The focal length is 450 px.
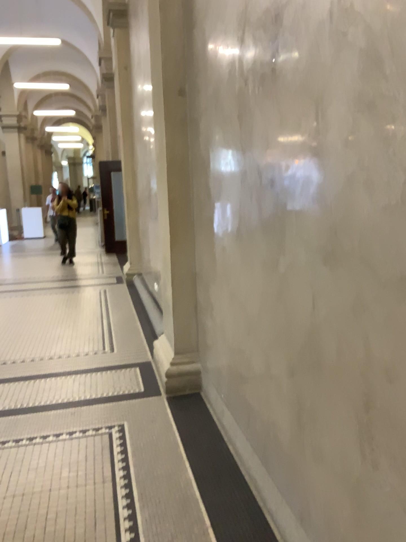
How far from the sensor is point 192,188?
10.3 ft

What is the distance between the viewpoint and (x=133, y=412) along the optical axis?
123 inches

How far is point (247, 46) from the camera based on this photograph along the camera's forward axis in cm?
194

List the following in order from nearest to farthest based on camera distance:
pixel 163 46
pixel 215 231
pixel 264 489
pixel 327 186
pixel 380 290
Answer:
1. pixel 380 290
2. pixel 327 186
3. pixel 264 489
4. pixel 215 231
5. pixel 163 46

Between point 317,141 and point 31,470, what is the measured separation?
89.4 inches

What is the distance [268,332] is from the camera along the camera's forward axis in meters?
1.96

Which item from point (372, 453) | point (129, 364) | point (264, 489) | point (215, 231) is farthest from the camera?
point (129, 364)

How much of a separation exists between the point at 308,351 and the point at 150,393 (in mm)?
2091

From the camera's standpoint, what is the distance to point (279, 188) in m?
1.74

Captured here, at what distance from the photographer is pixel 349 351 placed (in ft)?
4.32

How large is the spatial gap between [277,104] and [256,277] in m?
0.75

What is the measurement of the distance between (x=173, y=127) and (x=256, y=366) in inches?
74.9

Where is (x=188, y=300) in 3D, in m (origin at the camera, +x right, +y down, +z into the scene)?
(-0.11, 0.23, 3.32)

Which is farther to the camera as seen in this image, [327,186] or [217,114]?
[217,114]

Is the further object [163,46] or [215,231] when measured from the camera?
[163,46]

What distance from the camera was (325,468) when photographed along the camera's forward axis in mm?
1509

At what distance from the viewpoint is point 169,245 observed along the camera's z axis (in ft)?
11.2

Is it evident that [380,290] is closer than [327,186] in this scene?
Yes

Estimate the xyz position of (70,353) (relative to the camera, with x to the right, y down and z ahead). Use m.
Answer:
(-1.27, 0.79, 4.29)

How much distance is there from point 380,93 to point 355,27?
0.72 ft

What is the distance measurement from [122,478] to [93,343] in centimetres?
227

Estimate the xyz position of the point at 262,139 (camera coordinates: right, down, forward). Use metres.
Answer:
(0.24, -0.53, 1.87)

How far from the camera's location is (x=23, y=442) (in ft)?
9.15
